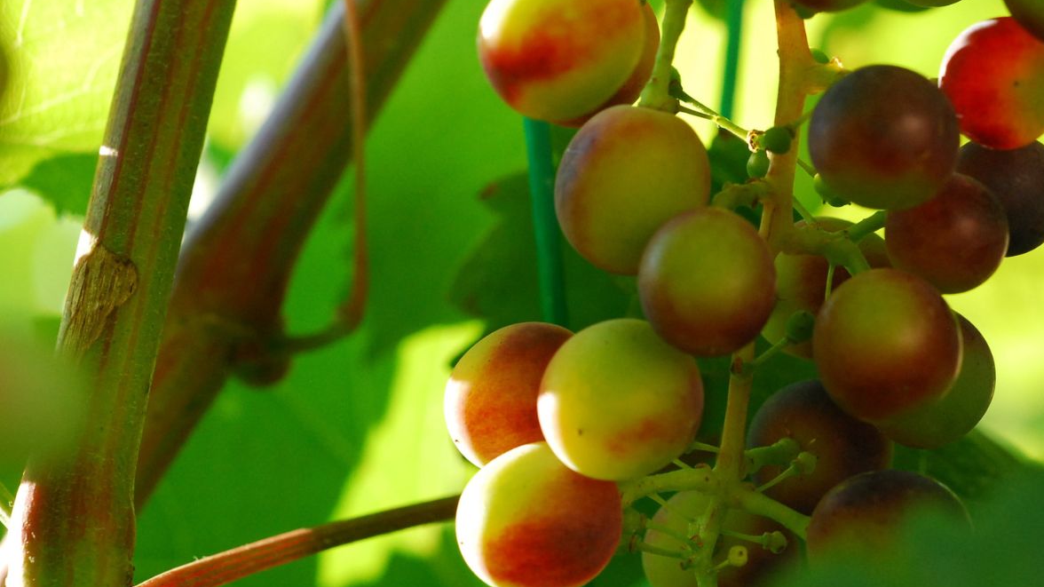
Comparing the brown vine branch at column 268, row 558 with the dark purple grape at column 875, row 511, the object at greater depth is the brown vine branch.
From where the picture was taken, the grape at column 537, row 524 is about 0.203 metres away.
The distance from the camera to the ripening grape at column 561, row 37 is 0.195 metres.
